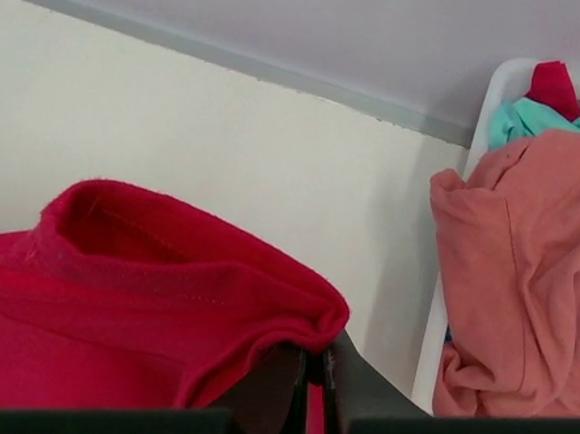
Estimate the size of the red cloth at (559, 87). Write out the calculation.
Actual size ≈ 4.5 cm
Edge pixels: (533, 73), (577, 97)
Apparent size = √((577 − 533)² + (97 − 73)²) = 50 px
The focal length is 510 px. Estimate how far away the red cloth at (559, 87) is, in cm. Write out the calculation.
Depth = focal length × actual size / apparent size = 510 × 4.5 / 50 = 45.9 cm
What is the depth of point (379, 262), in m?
0.472
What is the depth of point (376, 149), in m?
0.517
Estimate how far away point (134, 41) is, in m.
0.530
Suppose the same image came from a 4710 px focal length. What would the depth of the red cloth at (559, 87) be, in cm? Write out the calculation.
Depth = focal length × actual size / apparent size = 4710 × 4.5 / 50 = 423.9 cm
